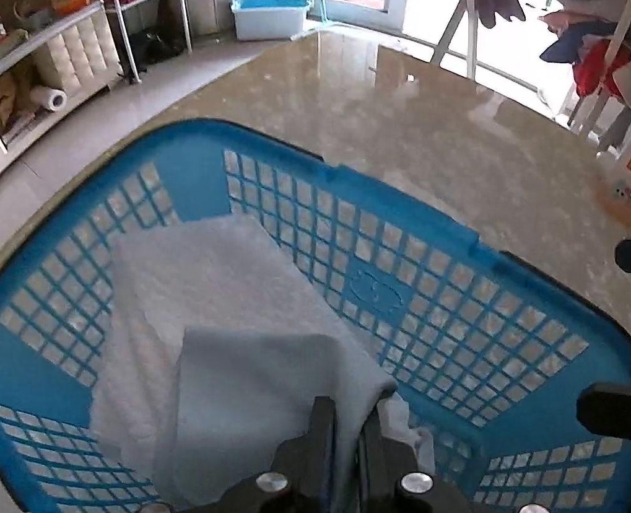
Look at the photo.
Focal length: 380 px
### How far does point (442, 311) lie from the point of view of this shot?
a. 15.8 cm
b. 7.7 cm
a

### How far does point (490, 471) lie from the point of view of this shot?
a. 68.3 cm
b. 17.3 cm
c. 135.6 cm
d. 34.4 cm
b

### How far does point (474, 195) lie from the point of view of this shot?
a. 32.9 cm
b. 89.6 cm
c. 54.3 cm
a

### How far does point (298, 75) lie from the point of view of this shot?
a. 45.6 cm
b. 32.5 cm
a

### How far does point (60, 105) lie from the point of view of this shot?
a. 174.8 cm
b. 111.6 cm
b

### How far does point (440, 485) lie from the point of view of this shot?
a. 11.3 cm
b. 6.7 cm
b

